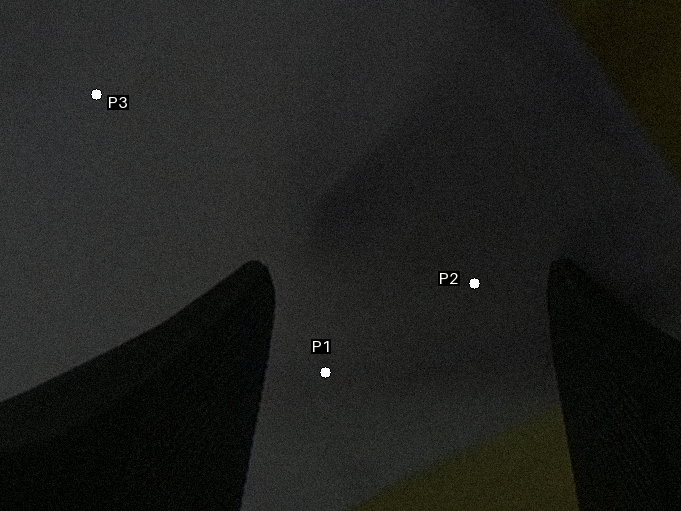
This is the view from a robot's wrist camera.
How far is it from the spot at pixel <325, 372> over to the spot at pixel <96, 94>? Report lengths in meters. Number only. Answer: 0.078
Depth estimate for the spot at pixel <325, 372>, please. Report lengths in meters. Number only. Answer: 0.181
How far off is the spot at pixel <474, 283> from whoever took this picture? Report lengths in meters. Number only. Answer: 0.158
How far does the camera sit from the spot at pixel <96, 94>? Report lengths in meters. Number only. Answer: 0.171
